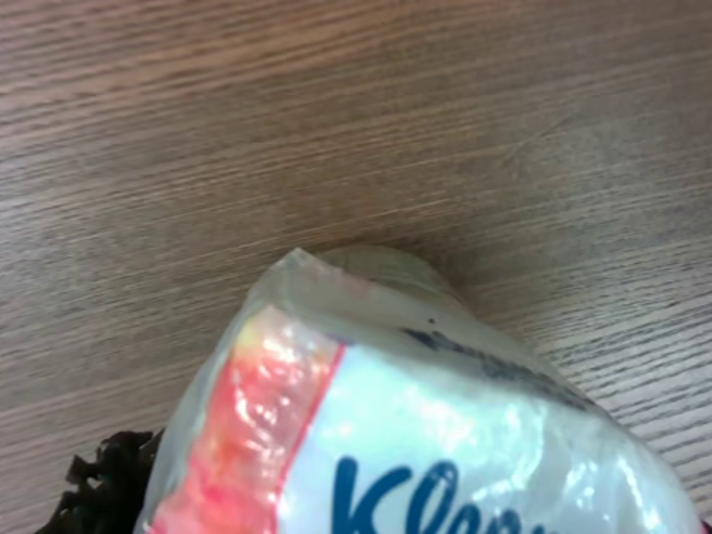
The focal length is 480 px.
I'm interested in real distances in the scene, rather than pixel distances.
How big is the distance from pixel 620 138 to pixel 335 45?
4.19 inches

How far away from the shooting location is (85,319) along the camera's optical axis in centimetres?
16.2

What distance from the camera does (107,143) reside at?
0.15 meters

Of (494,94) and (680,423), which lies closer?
(494,94)

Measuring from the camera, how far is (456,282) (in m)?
0.17

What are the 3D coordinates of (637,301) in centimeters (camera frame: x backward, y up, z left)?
(-18.2, -1.4, -11.0)

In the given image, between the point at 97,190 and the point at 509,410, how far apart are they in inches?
5.67

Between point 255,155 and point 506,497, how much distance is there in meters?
0.13

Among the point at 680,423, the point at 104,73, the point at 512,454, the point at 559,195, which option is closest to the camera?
the point at 512,454

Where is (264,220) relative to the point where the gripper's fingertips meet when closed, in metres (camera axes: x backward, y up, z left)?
(-0.067, 0.049, 0.035)

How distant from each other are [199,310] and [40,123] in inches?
2.90

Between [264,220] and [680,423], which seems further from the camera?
[680,423]

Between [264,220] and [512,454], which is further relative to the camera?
[264,220]

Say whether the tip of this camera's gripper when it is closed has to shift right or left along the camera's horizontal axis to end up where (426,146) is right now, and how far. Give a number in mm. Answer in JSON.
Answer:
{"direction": "right", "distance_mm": 20}

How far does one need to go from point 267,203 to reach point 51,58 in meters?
0.07

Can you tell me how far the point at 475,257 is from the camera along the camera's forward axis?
172mm

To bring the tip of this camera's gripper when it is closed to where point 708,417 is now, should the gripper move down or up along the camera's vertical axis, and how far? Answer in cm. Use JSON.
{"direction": "down", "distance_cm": 3.1}

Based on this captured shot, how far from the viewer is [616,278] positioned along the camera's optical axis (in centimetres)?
17.9

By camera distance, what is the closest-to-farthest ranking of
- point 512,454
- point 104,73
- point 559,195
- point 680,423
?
point 512,454 < point 104,73 < point 559,195 < point 680,423

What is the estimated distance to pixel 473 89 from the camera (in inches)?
6.33

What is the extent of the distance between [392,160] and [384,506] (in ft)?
0.40

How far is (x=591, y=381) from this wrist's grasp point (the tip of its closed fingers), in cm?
12.9

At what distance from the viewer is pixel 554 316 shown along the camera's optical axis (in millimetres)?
179

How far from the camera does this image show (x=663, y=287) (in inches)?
7.17

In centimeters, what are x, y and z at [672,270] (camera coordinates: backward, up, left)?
(-18.1, -0.1, -12.4)

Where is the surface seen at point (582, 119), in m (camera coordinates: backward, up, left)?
(-0.166, 0.053, -0.081)

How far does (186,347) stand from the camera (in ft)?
0.55
